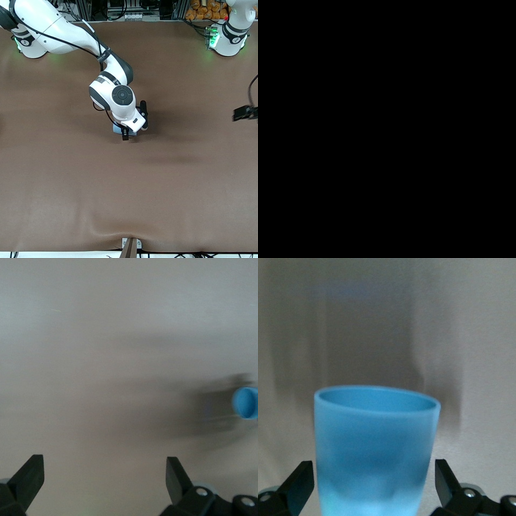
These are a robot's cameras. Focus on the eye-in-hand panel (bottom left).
the cup at (256, 402) left-right relation to gripper: right
Hand cam up/down from the gripper's centerline for the cup at (256, 402): up
the cup at (256, 402) approach-axis distance ahead of gripper: 27.3cm
